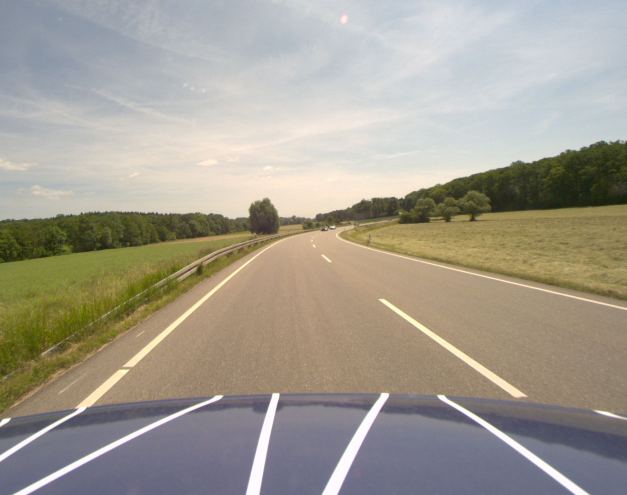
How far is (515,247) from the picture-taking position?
98.5 feet

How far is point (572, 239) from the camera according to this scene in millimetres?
35006

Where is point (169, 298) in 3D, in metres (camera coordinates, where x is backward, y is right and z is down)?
(-7.48, -3.53, 1.23)

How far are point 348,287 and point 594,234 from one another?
1602 inches

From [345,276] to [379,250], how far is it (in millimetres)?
12579

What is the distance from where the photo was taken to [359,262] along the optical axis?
51.3 ft

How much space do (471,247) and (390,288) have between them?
25.7m

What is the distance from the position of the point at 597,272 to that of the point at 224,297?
1664cm

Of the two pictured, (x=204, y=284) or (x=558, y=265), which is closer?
(x=204, y=284)

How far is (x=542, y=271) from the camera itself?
17114 mm

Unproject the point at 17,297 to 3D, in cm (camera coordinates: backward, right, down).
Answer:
(-1310, -1333, 227)

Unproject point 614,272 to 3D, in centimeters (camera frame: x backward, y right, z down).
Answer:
(-1581, 1288, 103)

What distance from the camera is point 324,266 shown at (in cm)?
1400

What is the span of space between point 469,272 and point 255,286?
7.60m

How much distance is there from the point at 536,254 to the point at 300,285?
69.5 feet

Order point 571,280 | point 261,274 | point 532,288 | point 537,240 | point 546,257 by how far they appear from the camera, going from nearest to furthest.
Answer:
point 532,288 < point 261,274 < point 571,280 < point 546,257 < point 537,240

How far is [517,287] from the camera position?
9303 mm

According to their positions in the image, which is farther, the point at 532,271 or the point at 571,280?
the point at 532,271

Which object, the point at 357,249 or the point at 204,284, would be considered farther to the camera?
the point at 357,249

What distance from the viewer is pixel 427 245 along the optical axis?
35356 mm

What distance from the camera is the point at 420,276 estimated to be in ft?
36.6

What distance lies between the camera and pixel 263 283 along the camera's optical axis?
998 centimetres

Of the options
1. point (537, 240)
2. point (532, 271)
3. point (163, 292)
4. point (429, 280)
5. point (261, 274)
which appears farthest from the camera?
point (537, 240)
